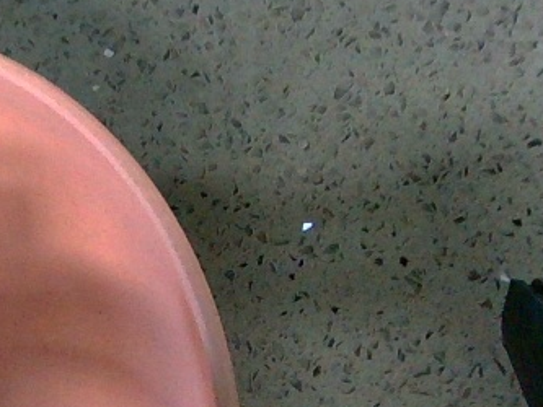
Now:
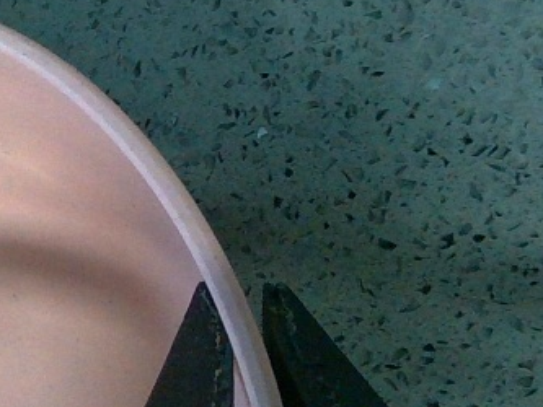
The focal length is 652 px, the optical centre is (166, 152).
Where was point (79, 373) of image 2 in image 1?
out of view
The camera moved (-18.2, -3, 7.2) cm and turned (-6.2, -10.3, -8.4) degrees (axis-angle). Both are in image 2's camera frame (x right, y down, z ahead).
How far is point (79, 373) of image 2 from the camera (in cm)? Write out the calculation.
Match in image 1: out of view, so can't triangulate
Depth by eye ≈ 12.3 cm
